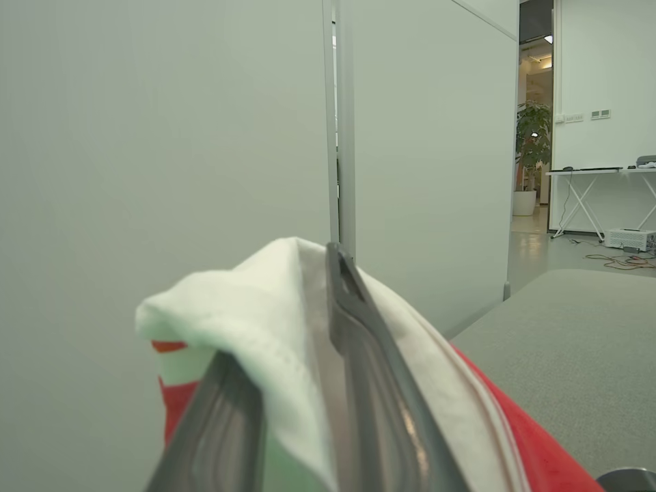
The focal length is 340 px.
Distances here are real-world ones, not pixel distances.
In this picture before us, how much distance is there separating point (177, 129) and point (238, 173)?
0.417 feet

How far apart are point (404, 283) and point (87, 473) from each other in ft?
2.645

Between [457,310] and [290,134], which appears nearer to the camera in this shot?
[290,134]

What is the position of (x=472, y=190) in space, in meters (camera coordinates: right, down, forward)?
(0.499, -0.195, 1.194)

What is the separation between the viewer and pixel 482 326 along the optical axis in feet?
2.472

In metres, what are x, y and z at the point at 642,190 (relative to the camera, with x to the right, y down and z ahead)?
(2.953, -0.524, 3.244)

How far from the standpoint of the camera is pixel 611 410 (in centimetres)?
46.3

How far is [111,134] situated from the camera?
42.9cm

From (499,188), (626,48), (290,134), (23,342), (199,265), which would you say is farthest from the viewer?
(626,48)

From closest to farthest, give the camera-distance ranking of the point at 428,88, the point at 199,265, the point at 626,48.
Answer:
the point at 199,265, the point at 428,88, the point at 626,48

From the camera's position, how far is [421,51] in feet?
3.011

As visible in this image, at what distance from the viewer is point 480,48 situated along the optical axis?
3.717 feet

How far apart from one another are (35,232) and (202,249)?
23.1 centimetres

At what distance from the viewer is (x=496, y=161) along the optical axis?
1.302 m

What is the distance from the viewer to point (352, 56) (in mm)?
744

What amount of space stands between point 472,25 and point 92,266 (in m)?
1.274

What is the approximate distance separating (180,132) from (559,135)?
434.6 cm

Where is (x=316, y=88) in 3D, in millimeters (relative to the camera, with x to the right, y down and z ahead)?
(-24, -328, 682)

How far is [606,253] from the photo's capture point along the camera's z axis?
3.184 meters

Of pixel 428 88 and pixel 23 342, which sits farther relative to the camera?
pixel 428 88

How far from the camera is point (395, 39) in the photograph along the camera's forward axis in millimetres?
838

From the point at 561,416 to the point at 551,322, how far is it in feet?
1.069

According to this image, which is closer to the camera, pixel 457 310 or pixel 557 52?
pixel 457 310
